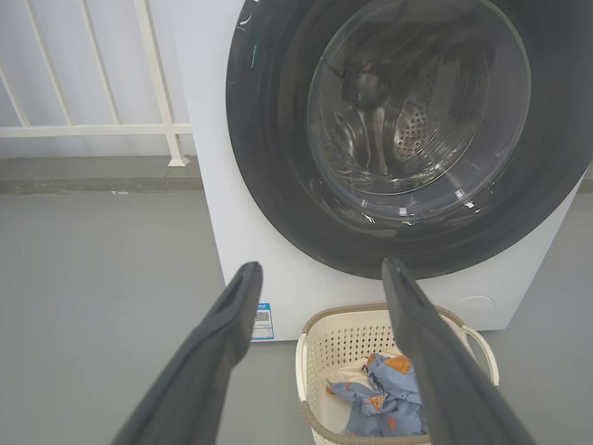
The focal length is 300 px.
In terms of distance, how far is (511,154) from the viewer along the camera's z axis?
38.9cm

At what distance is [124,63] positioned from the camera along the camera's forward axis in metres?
1.08

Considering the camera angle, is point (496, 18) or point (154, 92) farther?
point (154, 92)

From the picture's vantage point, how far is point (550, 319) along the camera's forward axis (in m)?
0.64

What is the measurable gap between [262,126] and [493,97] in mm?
317

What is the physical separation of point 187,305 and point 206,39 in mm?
586

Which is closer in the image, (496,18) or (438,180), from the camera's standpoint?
(496,18)

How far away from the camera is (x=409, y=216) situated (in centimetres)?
46.7

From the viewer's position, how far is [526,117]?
0.36m

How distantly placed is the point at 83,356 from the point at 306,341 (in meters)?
0.47

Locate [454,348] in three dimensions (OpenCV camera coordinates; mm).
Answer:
(35, 28, 64)

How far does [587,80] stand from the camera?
30.9 centimetres

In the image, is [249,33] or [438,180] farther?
[438,180]

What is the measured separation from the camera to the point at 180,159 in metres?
1.26

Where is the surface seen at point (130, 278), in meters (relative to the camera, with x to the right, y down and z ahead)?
(-0.428, 0.145, 0.834)

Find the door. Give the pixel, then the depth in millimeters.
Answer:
(572, 123), 338 millimeters

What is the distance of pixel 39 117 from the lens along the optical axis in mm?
1189

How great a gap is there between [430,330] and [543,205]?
1.494 feet
